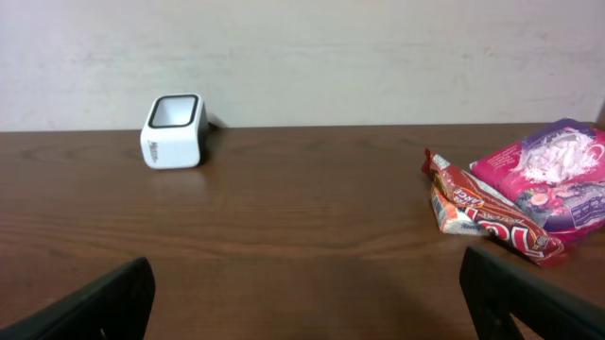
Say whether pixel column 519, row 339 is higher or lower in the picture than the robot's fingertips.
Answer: Pixel column 519, row 339 is lower in the picture.
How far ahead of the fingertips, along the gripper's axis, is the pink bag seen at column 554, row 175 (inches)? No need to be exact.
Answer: About 9 in along the axis.
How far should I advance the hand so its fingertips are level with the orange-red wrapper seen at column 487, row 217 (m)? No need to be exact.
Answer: Close to 0.20 m.
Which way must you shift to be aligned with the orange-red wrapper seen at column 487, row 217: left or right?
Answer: Right!
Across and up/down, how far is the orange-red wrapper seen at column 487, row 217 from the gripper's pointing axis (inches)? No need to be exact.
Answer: Move 8 in to the right and 4 in down.
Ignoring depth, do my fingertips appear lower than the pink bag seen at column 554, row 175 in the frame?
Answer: Yes.
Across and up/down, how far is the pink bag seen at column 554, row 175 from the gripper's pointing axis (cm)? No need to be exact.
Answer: The in-plane displacement from the gripper axis to the pink bag seen at column 554, row 175 amounts to 27 cm to the right and 7 cm down.
